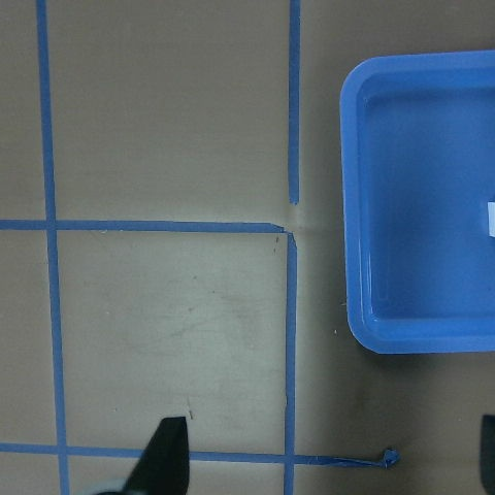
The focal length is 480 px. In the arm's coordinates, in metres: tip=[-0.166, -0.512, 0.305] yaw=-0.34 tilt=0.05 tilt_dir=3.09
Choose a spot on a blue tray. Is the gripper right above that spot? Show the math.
Blue tray: pixel (449, 133)
Where the gripper would land: (328, 269)
Offset right in the picture: about 0.114 m
Offset up in the picture: about 0.130 m
Picture right, in the arm's axes = (cos(yaw), sin(yaw)) = (cos(-0.34), sin(-0.34)) = (0.943, -0.333)
Picture up, in the arm's axes = (-sin(yaw), cos(yaw)) = (0.333, 0.943)
Move = offset right * picture right + offset up * picture up = 0.114 * (0.943, -0.333) + 0.130 * (0.333, 0.943) = (0.151, 0.085) m
New position = tip + move = (-0.166, -0.512) + (0.151, 0.085) = (-0.015, -0.427) m
Distance to move = sqrt(0.151^2 + 0.085^2) = 0.173 m
Lined up (within 0.02 m)? 0.173 >= 0.02, so no
